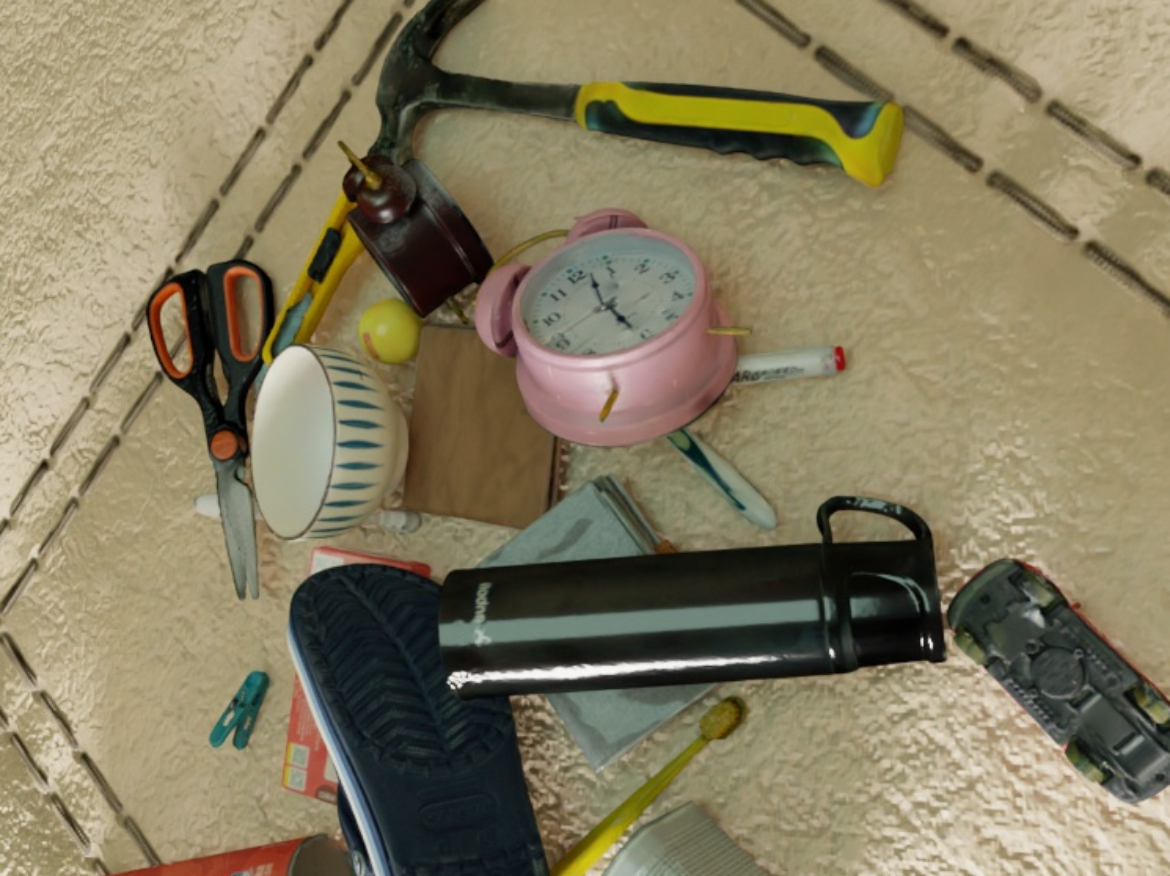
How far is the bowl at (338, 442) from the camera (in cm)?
86.0
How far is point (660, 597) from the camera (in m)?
0.692
